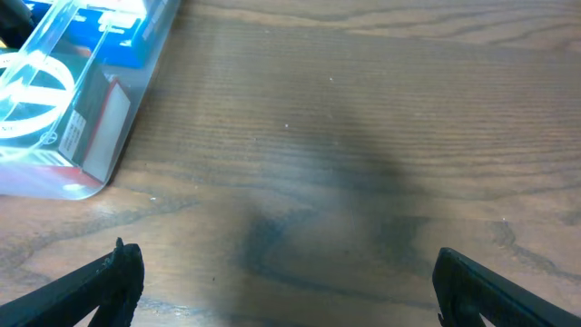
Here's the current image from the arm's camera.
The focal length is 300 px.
<question>Determine how far the end effector tips are from the container seen at [75, 77].</question>
<answer>Approximately 16.0 cm.</answer>
